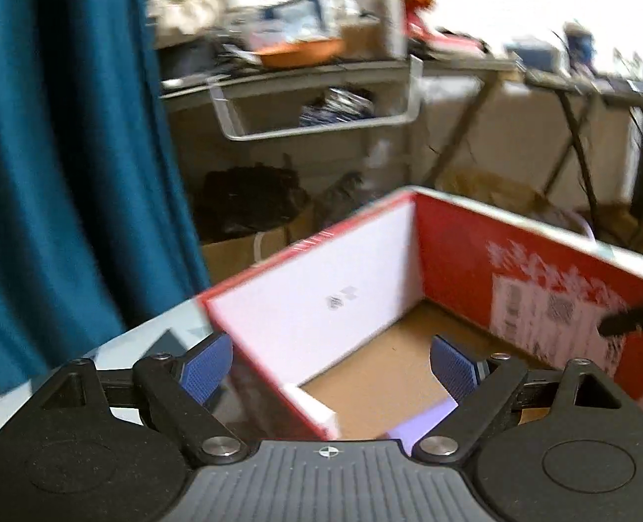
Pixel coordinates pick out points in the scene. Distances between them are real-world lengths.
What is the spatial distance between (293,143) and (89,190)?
835 millimetres

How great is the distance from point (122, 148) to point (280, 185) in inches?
25.06

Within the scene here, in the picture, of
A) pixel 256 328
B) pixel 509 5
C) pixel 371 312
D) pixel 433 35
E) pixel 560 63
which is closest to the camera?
pixel 256 328

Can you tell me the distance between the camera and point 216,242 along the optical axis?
33.45 inches

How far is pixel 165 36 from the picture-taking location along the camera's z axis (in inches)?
20.16

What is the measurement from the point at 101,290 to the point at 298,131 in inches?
15.18

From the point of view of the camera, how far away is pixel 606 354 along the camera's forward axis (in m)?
0.226

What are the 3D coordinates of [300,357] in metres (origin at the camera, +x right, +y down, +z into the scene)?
(-0.017, 0.081, 0.300)

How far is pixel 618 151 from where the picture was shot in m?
1.301

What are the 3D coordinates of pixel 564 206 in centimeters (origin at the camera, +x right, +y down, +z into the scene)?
(106.4, -23.2, 135.8)

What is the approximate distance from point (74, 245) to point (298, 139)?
0.885 meters

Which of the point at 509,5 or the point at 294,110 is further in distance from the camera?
the point at 509,5

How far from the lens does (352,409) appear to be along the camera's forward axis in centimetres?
28.6

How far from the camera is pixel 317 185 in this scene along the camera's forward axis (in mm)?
1214

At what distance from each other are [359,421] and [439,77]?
582 millimetres

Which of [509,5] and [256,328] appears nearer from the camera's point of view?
[256,328]

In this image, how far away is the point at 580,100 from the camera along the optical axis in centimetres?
110.5

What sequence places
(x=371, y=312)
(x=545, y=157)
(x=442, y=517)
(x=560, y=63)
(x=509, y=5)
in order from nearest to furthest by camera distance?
(x=442, y=517) → (x=371, y=312) → (x=560, y=63) → (x=509, y=5) → (x=545, y=157)

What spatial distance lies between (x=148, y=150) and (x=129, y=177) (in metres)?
0.115

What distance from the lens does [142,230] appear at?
434 millimetres

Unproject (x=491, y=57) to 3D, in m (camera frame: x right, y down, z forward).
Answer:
(0.311, -0.371, 0.551)

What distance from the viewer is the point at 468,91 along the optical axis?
1.131 meters

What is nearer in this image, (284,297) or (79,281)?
(284,297)
